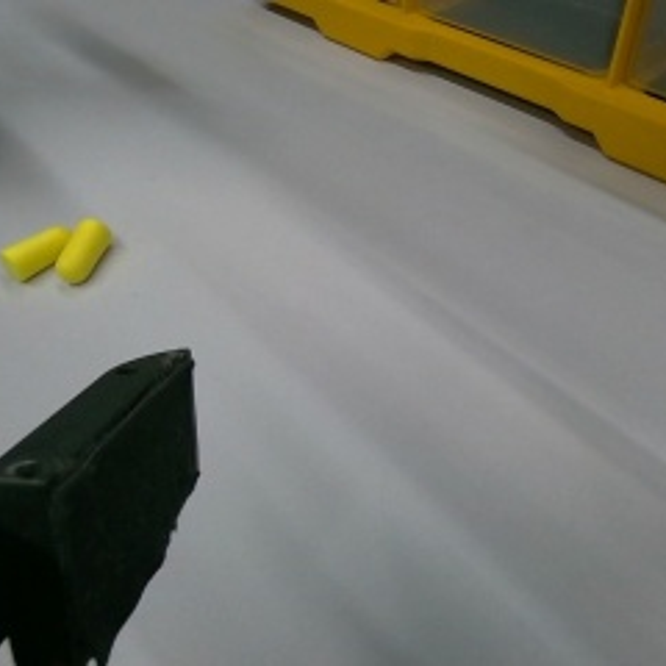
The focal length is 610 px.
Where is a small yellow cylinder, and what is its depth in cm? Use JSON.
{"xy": [90, 242], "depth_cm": 21.3}
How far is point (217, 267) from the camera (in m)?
0.22
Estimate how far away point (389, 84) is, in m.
0.31
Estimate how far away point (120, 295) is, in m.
0.21
